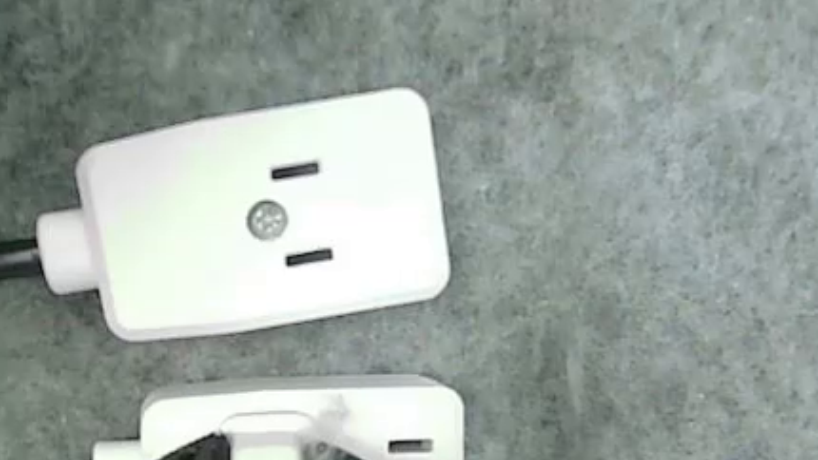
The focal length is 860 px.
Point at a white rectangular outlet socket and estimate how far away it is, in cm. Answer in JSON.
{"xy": [396, 422], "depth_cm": 13.6}
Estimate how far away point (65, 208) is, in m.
0.145
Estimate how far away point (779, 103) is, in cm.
15.9
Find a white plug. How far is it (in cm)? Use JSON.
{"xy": [255, 219], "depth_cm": 13.3}
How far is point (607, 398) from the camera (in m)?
0.161
